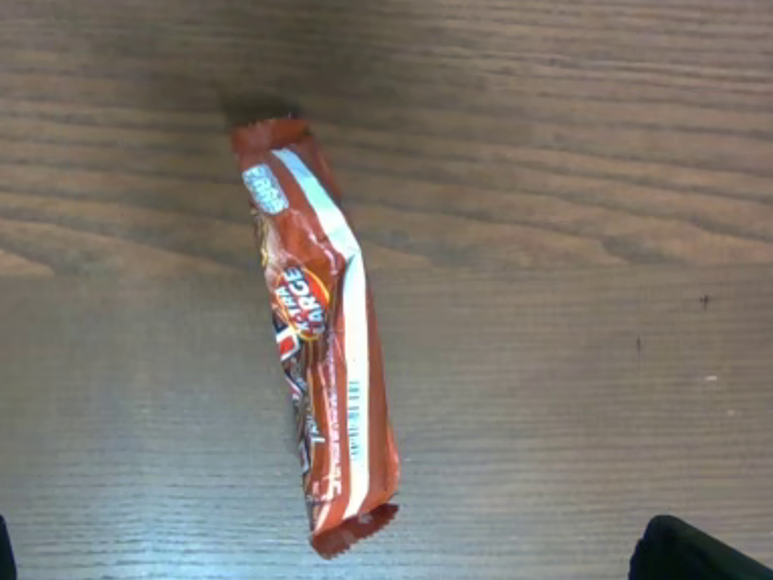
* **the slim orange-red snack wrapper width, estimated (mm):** 41
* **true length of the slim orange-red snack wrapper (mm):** 167
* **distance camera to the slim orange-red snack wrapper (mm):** 256
